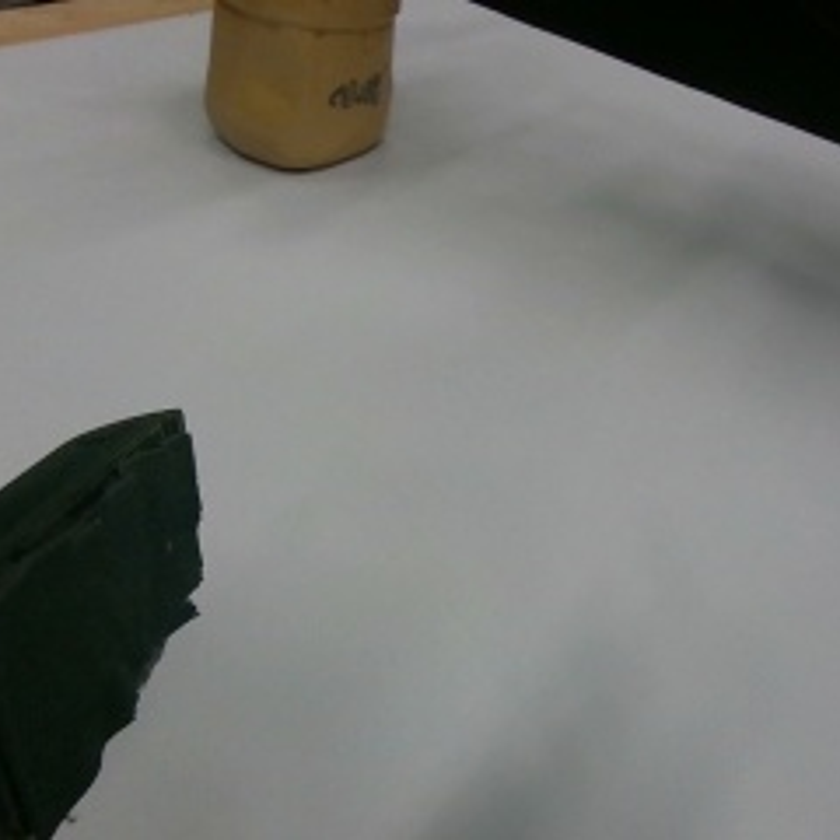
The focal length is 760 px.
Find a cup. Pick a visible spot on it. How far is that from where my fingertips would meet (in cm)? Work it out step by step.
Where the fingertips would meet: pixel (547, 470), depth: about 11.4 cm
Cup: pixel (299, 85), depth: about 31.0 cm
Forward = object depth - fingertip depth = 31.0 - 11.4 = 19.6 cm
Right of the fingertips: about -8.5 cm
Down from the fingertips: about -14.5 cm
Distance = sqrt(forward^2 + right^2 + down^2) = sqrt(19.6^2 + (-8.5)^2 + (-14.5)^2) = 25.8 cm
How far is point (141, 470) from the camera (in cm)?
7.6
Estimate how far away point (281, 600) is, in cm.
18.3
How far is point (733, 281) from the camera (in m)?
0.34
